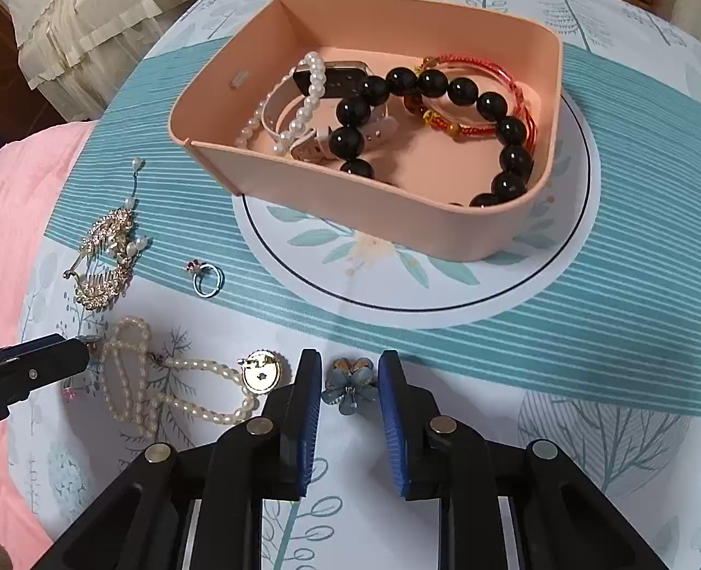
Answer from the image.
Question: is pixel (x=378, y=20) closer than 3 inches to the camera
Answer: no

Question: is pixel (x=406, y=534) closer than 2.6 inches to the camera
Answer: no

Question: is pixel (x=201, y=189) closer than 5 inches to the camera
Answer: no

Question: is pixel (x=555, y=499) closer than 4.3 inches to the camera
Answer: yes

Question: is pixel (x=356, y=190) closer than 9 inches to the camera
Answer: yes

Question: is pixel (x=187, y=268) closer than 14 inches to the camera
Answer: yes

